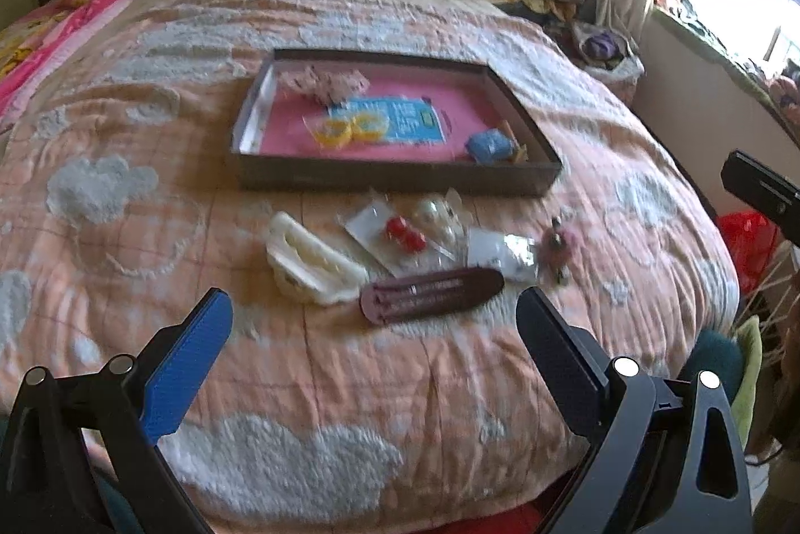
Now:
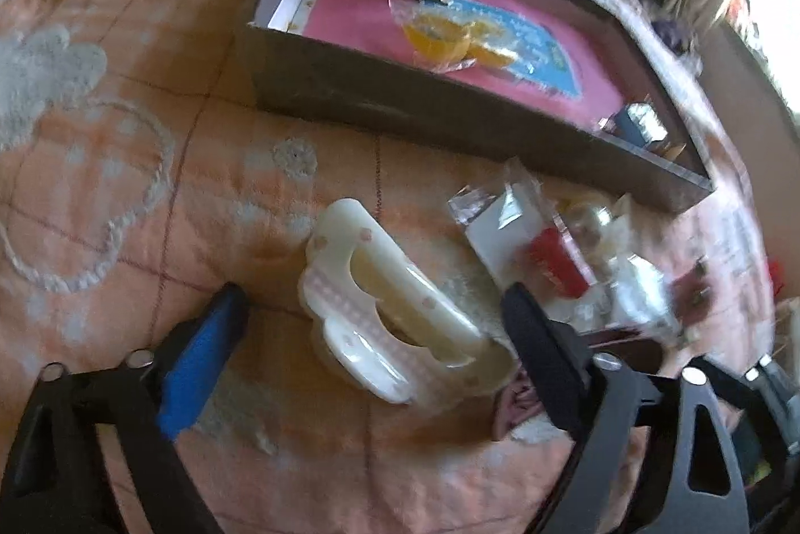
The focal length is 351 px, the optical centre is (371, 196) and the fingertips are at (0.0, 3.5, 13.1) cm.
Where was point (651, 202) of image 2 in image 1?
[506, 192]
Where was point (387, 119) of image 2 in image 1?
[306, 183]
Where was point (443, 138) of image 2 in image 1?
[333, 186]
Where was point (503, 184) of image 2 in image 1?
[368, 203]
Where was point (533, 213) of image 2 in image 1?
[387, 214]
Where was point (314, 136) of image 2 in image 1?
[270, 198]
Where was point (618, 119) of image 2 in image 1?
[469, 147]
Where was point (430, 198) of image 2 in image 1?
[329, 215]
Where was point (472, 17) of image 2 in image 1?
[359, 113]
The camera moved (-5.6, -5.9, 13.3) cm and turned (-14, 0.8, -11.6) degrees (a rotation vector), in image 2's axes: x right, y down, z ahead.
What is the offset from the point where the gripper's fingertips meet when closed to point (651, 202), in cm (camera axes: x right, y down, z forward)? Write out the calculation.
Same point in image 1: (506, 192)
Lens distortion: too large to triangulate
Depth ≈ 17.8 cm
Right of the camera ≈ 18.5 cm
Down from the camera ≈ 0.4 cm
From the fingertips = (right, down, depth) − fingertips = (18.5, 0.4, 17.8) − (0.0, 3.5, 13.1) = (18.5, -3.1, 4.7) cm
Between the fingers? no
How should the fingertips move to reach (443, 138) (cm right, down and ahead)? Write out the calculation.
Same point in image 1: (333, 186)
Lens distortion: small
With the camera's turn undone = (333, 186) rotated by (14, -0.8, 11.6) degrees = (338, 90)
Shift in x = 338 − 443 = -105 px
Pixels from centre = 338 − 371 = -33 px
Depth = (focal length × move right − pixels from centre × move ahead) ÷ shift = (351 × (-5.6) − (-33) × 13.3) ÷ (-105) = (-1965.6 − (-438.9)) ÷ (-105) = -1526.7 ÷ (-105) = 14.5 cm
Right of the camera = (x − centre x) × depth ÷ focal length = (443 − 371) × 14.5 ÷ 351 = 3.0 cm
Down from the camera = (y − centre y) × depth ÷ focal length = (138 − 196) × 14.5 ÷ 351 = -2.4 cm
From the fingertips = (right, down, depth) − fingertips = (3.0, -2.4, 14.5) − (0.0, 3.5, 13.1) = (3.0, -5.9, 1.4) cm
Between the fingers? no
